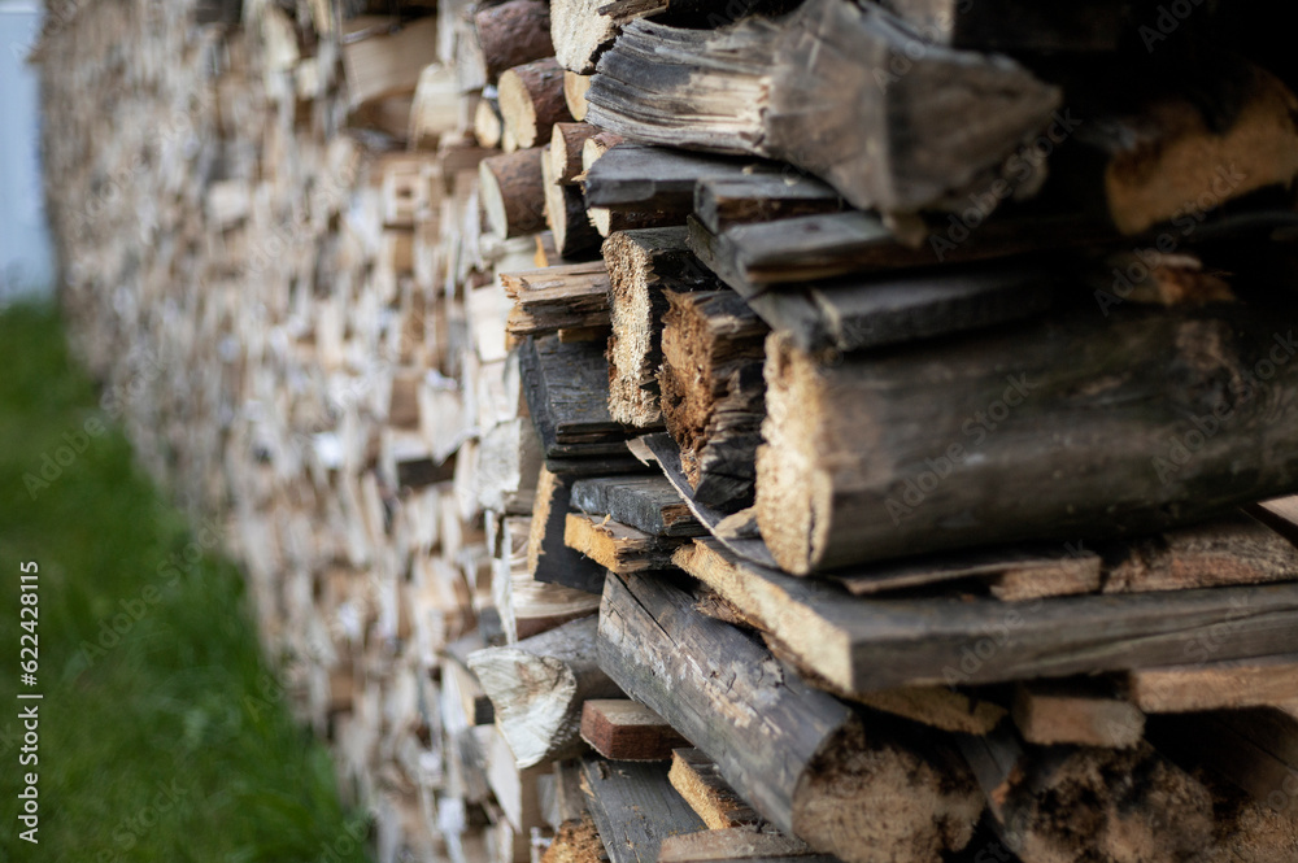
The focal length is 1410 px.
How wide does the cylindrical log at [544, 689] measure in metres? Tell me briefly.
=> The width across the cylindrical log at [544, 689] works out to 0.121 m.
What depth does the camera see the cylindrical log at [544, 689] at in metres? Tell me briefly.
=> Looking through the camera, the cylindrical log at [544, 689] is about 1.094 m away.
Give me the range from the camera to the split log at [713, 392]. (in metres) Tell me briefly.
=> The estimated depth of the split log at [713, 392] from the camera is 0.830 m.
